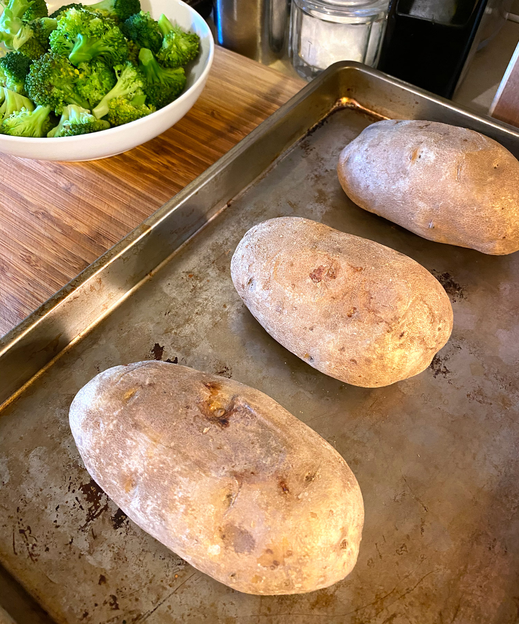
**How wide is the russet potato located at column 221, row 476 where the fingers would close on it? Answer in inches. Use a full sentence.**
Side to side, the width of the russet potato located at column 221, row 476 is about 3 inches.

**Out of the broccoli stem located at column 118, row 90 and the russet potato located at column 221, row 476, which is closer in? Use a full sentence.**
Of the two, the broccoli stem located at column 118, row 90 and the russet potato located at column 221, row 476, the one nearest the camera is the russet potato.

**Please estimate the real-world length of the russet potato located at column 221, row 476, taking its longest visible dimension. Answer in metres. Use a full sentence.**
Measured end to end, the russet potato located at column 221, row 476 is approximately 0.14 metres.

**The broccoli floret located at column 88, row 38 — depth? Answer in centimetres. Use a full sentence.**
Along the camera's viewing axis, the broccoli floret located at column 88, row 38 is 40 centimetres out.

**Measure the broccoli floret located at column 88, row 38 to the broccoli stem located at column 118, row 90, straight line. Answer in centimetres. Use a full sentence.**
The estimated distance from the broccoli stem located at column 118, row 90 to the broccoli floret located at column 88, row 38 is 3 centimetres.

